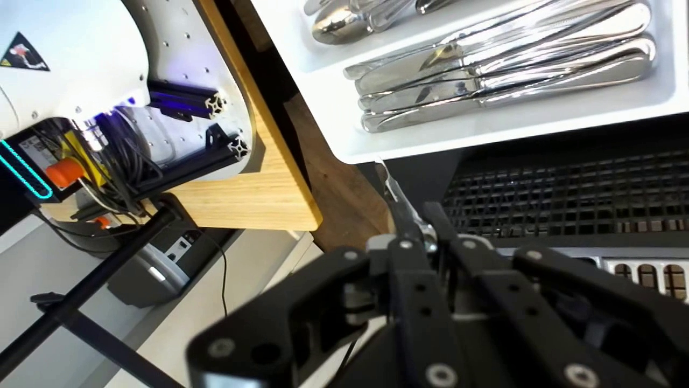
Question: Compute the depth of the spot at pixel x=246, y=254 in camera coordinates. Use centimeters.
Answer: The spot at pixel x=246, y=254 sits about 175.3 cm away.

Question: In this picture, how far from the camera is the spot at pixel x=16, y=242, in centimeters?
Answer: Looks like 155.3 cm.

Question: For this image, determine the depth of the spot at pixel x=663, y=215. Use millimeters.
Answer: I'd estimate 242 mm.

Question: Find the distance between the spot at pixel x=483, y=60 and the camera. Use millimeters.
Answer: Close to 319 mm.

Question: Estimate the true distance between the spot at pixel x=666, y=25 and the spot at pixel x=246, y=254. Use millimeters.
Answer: Roughly 1682 mm.

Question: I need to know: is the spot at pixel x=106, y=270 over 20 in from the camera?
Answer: Yes

